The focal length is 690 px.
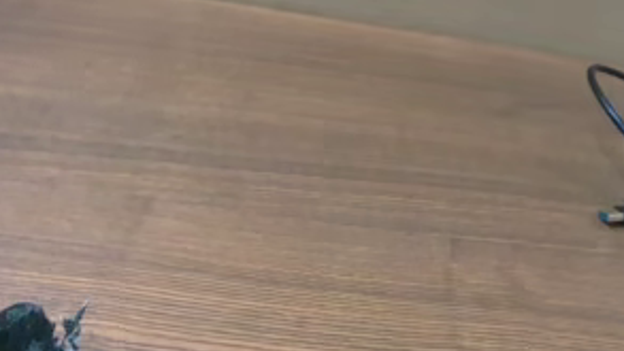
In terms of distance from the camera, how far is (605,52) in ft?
2.035

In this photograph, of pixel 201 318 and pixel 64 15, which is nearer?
pixel 201 318

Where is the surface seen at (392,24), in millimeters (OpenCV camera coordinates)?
(75, -139, 621)

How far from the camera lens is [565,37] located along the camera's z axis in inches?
24.16

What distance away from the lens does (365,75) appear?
0.535 meters

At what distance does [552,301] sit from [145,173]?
234 millimetres

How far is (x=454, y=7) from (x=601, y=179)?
22.5 cm

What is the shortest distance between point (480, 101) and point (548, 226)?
14.9 cm

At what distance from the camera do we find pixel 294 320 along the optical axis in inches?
13.05

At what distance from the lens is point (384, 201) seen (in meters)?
0.410

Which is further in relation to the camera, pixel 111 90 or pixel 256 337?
pixel 111 90

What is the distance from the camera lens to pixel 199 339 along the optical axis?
0.317m

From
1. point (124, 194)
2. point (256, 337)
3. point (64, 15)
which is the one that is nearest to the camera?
point (256, 337)

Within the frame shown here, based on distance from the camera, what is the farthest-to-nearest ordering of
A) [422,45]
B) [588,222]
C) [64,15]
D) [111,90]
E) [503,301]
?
[422,45]
[64,15]
[111,90]
[588,222]
[503,301]

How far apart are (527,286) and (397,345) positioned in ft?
0.286

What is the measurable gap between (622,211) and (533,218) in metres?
0.062

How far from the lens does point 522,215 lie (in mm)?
415

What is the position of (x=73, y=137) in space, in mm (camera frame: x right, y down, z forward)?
(-138, -24, 424)

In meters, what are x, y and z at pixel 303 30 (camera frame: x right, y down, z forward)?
(-0.006, -0.124, 0.586)

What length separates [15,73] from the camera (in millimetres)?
473

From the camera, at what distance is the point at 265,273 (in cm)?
35.3

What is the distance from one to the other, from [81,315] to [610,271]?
0.275m

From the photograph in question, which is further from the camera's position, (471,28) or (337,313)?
(471,28)
